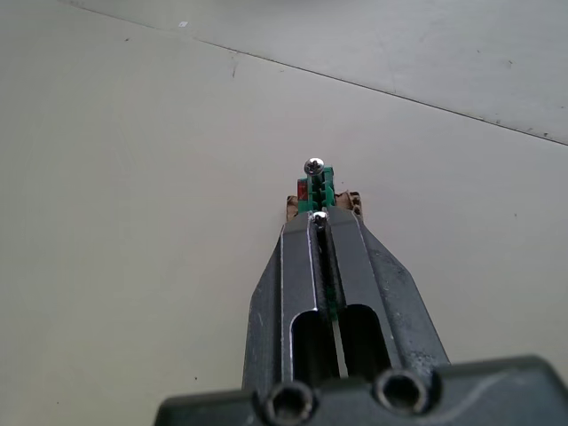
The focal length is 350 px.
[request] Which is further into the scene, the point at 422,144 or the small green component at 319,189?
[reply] The point at 422,144.
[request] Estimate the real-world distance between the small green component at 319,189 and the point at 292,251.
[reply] Around 4.0 cm.
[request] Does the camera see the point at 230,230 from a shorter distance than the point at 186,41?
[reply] Yes.
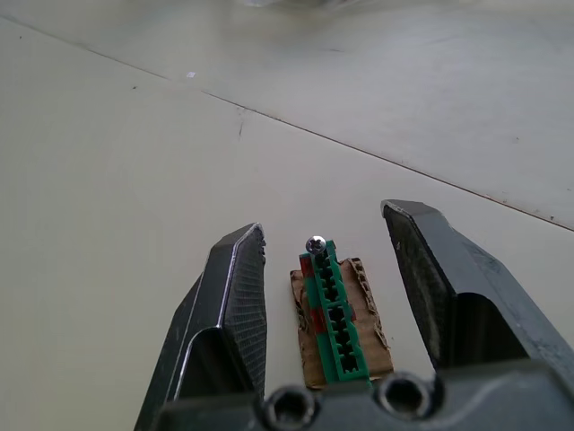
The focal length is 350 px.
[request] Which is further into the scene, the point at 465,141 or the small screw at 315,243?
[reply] The point at 465,141.
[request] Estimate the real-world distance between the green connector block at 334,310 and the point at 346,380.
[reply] Around 2.0 cm.
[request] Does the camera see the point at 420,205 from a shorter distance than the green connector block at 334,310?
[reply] Yes.
